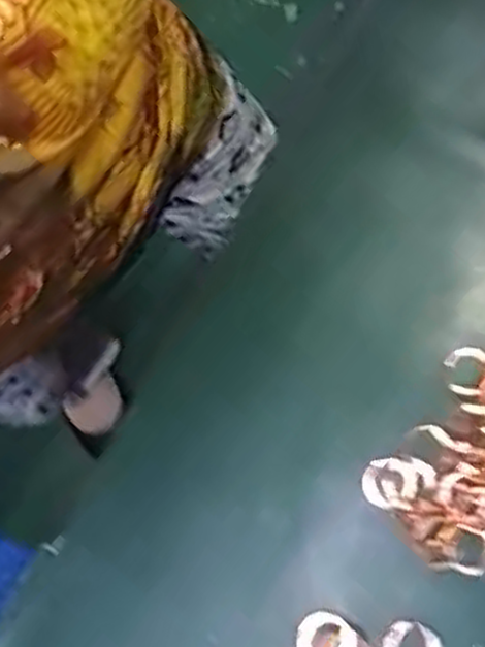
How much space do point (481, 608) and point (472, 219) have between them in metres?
0.23

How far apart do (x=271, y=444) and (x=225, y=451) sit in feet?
0.09

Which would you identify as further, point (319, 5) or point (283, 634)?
point (319, 5)

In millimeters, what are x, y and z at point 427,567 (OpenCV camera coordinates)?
(107, 137, 478)

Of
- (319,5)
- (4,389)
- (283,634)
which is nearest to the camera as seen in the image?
(283,634)

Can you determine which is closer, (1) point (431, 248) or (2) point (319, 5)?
(1) point (431, 248)

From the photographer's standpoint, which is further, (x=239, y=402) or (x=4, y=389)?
(x=4, y=389)

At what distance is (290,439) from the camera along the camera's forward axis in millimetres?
501

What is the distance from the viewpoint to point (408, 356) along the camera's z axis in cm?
49.9

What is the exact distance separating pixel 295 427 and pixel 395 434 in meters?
0.06

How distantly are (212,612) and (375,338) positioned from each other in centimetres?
17.8

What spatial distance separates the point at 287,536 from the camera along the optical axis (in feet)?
1.61

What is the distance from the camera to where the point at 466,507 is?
0.48m

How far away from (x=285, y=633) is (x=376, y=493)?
0.291ft

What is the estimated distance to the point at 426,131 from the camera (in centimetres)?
52.5

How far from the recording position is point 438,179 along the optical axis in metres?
0.52

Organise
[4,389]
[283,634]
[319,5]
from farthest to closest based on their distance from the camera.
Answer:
[319,5] > [4,389] > [283,634]

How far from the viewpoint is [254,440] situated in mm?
503

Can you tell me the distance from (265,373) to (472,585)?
0.555 feet

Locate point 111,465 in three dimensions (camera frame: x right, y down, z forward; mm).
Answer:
(-75, 81, 514)

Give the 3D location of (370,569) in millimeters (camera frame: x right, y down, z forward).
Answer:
(75, 138, 482)

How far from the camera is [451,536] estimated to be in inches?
18.78

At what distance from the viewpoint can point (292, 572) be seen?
488mm
